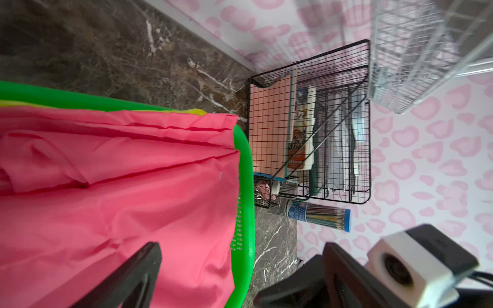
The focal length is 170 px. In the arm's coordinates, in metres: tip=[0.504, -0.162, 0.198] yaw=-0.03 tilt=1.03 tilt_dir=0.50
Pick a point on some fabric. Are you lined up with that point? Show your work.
Fabric: pixel (112, 181)
Where the gripper would land if lowered vertically: (158, 217)
Offset right in the picture ≈ -0.032 m
Offset up in the picture ≈ 0.032 m
Picture right, in the arm's axes = (cos(yaw), sin(yaw)) = (cos(-0.03), sin(-0.03)) = (1.000, -0.030)
Picture up, in the arm's axes = (-sin(yaw), cos(yaw)) = (0.030, 1.000)
Move = offset right × picture right + offset up × picture up = -0.032 × (1.000, -0.030) + 0.032 × (0.030, 1.000) = (-0.031, 0.033) m
Target = tip + move = (0.504, -0.162) + (-0.031, 0.033) = (0.473, -0.129) m
Distance to move = √((-0.031)² + 0.033²) = 0.045 m
Lined up (within 0.02 m)? 0.045 ≥ 0.02, so no
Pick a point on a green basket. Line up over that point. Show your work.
Green basket: pixel (50, 97)
Where the gripper would land if lowered vertically: (158, 217)
Offset right in the picture ≈ -0.058 m
Offset up in the picture ≈ 0.081 m
Picture right, in the arm's axes = (cos(yaw), sin(yaw)) = (cos(-0.03), sin(-0.03)) = (1.000, -0.030)
Picture up, in the arm's axes = (-sin(yaw), cos(yaw)) = (0.030, 1.000)
Move = offset right × picture right + offset up × picture up = -0.058 × (1.000, -0.030) + 0.081 × (0.030, 1.000) = (-0.056, 0.083) m
Target = tip + move = (0.504, -0.162) + (-0.056, 0.083) = (0.448, -0.079) m
Distance to move = √((-0.056)² + 0.083²) = 0.100 m
Lined up before moving (within 0.02 m)? 0.100 ≥ 0.02, so no
